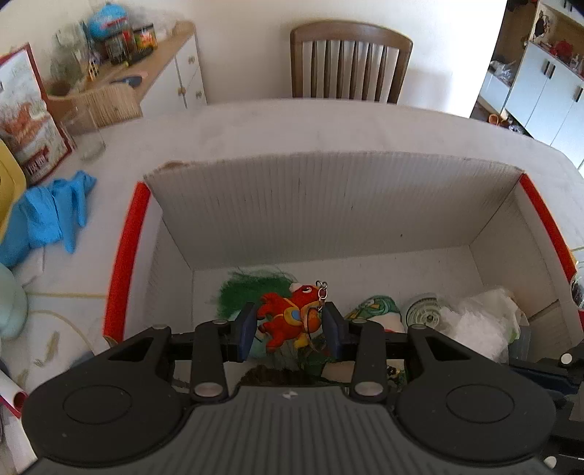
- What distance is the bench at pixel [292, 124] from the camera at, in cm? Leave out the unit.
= 35.2
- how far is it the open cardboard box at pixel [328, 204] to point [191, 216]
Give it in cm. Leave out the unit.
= 9.2
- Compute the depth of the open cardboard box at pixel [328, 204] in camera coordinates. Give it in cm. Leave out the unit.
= 18.1
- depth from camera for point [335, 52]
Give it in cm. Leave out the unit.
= 81.7
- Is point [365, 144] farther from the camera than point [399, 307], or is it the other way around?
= point [365, 144]
